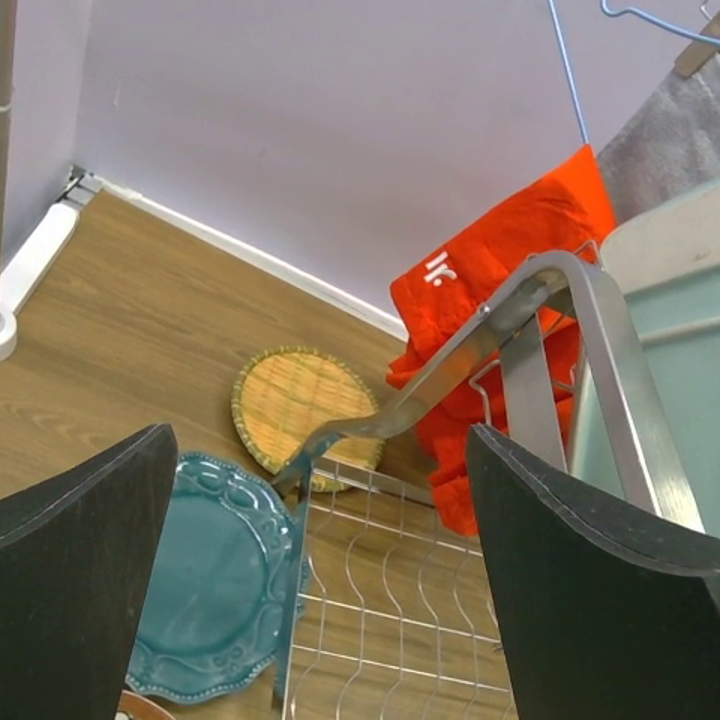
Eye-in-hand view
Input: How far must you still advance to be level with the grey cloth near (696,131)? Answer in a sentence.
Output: In the pointing direction, the distance still to close between the jaws and the grey cloth near (696,131) is 0.334 meters.
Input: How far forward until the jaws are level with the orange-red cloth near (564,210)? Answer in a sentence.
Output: The along-axis distance from the fingertips to the orange-red cloth near (564,210) works out to 0.318 meters.
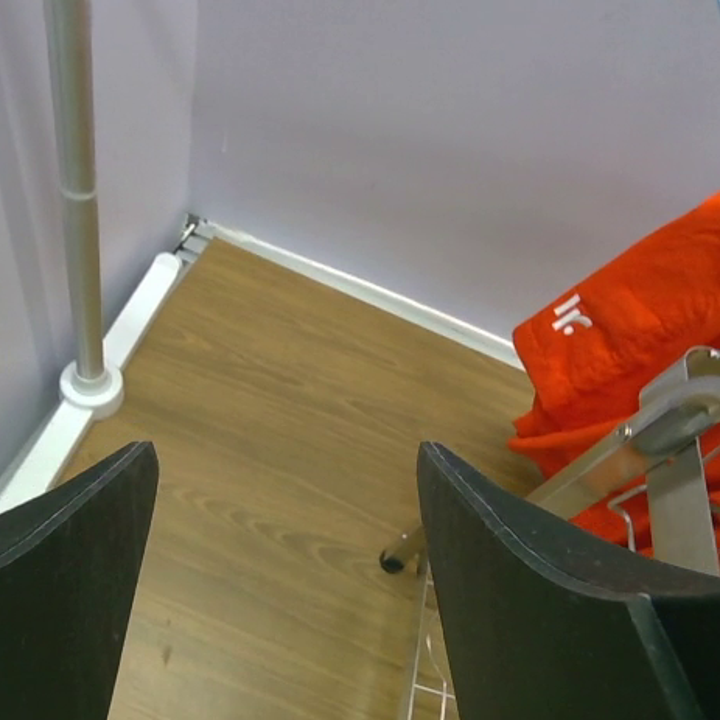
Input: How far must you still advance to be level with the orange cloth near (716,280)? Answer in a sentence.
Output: In the pointing direction, the distance still to close between the jaws and the orange cloth near (716,280) is 0.223 meters.
